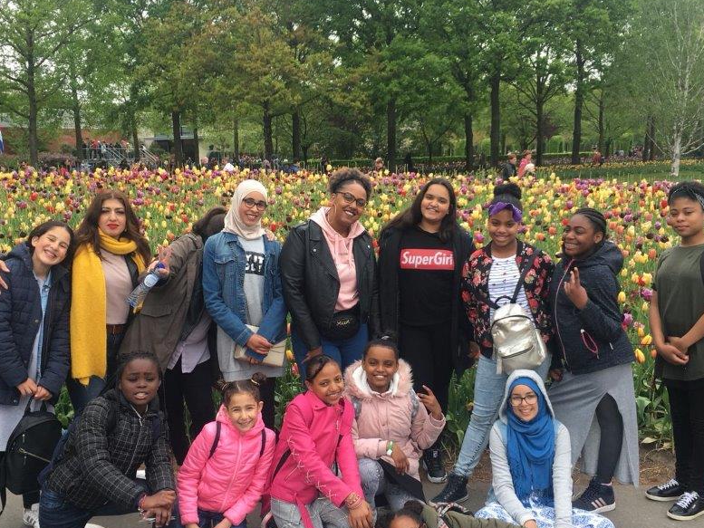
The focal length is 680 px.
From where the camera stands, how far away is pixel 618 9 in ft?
93.3

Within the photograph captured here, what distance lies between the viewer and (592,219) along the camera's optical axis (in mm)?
3383

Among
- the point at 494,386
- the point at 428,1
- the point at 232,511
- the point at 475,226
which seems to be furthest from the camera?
the point at 428,1

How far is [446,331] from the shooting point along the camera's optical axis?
3945 mm

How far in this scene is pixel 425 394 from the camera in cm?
388

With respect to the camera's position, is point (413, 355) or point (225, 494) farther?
point (413, 355)

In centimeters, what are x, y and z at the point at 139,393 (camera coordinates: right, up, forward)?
(-96, -59, 308)

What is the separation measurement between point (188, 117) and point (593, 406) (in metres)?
29.7

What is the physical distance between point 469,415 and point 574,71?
27997 millimetres

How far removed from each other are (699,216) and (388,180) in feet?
20.8

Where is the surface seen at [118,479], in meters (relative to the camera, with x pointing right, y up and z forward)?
(-1.00, -0.92, 2.90)

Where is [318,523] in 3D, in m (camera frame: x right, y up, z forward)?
(-0.16, -1.23, 3.21)

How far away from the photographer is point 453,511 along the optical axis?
9.64ft

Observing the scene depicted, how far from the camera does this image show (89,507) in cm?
303

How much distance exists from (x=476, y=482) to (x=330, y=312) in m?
1.38

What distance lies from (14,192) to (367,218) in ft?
15.4

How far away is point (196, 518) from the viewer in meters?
3.03

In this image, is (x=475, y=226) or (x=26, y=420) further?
(x=475, y=226)

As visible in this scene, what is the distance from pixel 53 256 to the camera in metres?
3.37

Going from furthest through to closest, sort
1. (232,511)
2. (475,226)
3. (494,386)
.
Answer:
(475,226)
(494,386)
(232,511)

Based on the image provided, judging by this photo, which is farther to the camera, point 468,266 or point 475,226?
point 475,226

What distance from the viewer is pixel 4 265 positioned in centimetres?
331

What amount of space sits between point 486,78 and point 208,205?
2234 cm
